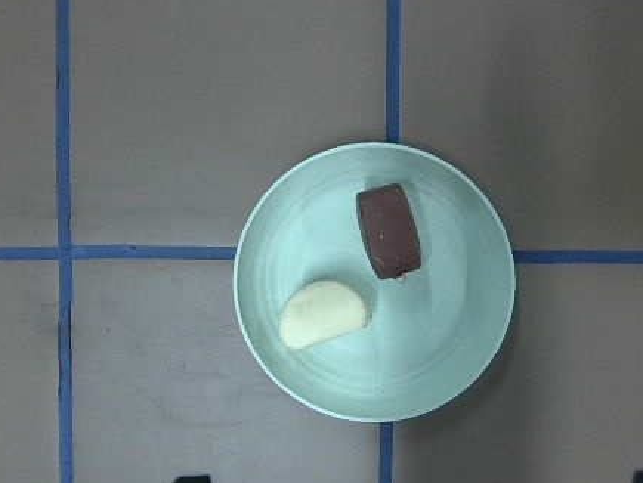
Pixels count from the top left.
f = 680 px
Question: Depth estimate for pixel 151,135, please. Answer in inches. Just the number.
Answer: 20.2

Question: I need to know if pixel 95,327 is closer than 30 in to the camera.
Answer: yes

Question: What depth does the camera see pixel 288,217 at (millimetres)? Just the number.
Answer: 504

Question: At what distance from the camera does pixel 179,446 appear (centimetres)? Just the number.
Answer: 52.4

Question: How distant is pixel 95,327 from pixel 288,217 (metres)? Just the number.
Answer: 0.168

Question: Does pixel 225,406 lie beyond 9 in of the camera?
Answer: yes

